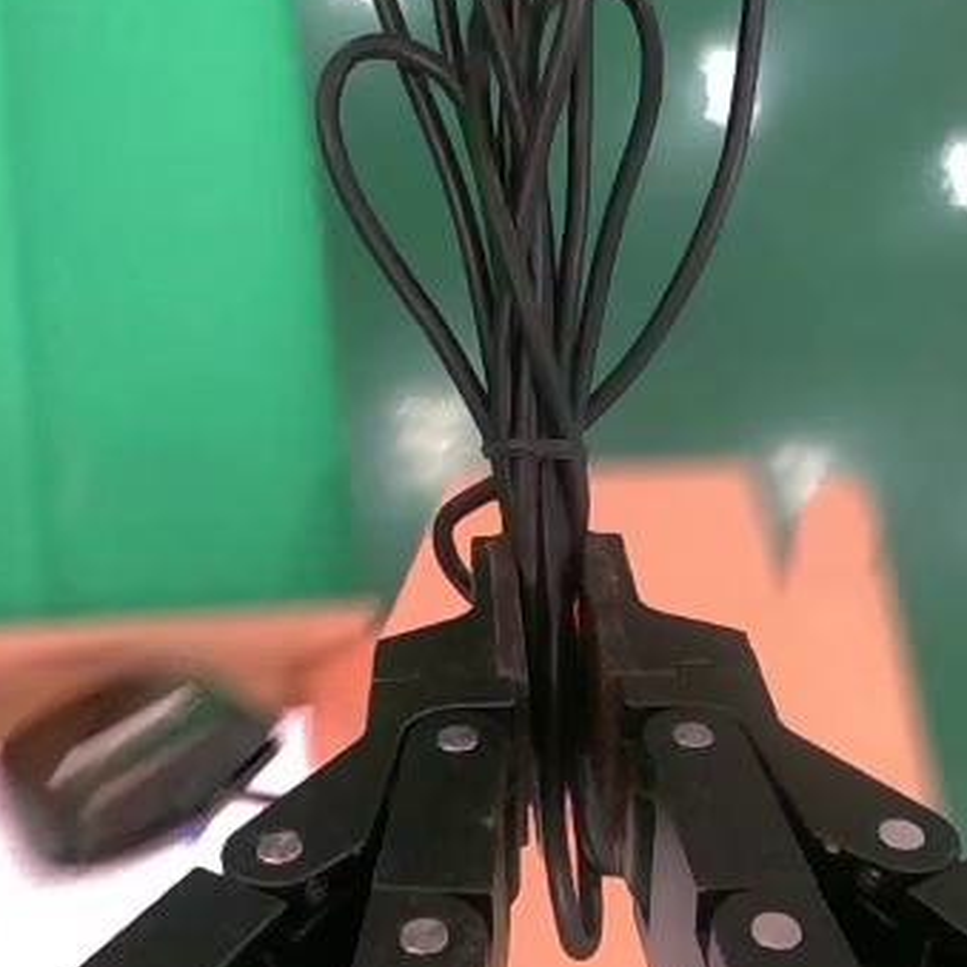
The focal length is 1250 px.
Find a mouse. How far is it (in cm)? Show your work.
Position in the image: (115, 768)
Opposite edges: (16, 813), (245, 711)
Apparent size = √((245 - 16)² + (813 - 711)²) = 251 px
True size ≈ 6.5 cm
Depth = focal length × true size / apparent size = 1250 × 6.5 / 251 = 32.4 cm
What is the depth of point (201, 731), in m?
0.34
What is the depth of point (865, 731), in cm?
44.2
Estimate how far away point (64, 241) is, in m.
0.39
